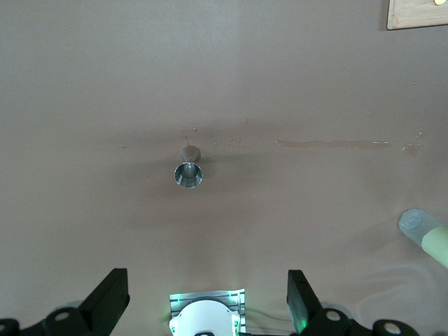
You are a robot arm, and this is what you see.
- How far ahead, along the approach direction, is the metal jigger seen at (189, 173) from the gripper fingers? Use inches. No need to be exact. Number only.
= 13
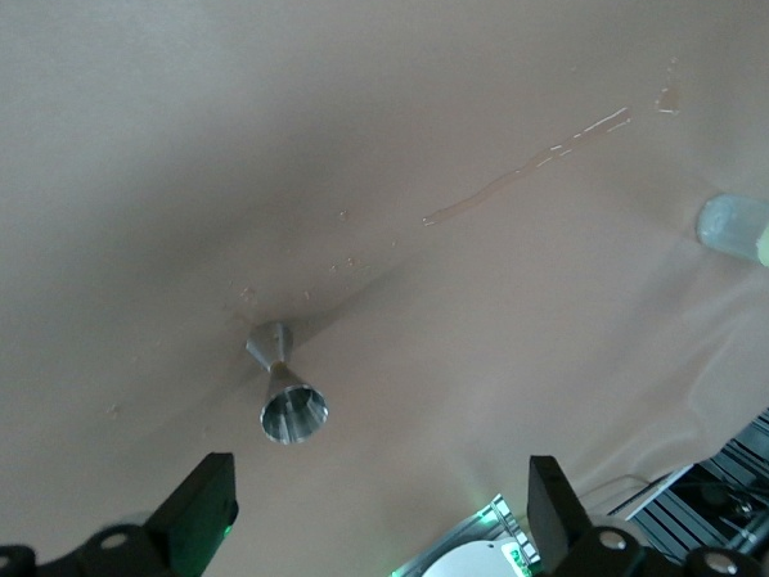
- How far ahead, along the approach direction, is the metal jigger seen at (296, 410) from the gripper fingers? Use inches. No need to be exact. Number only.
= 8
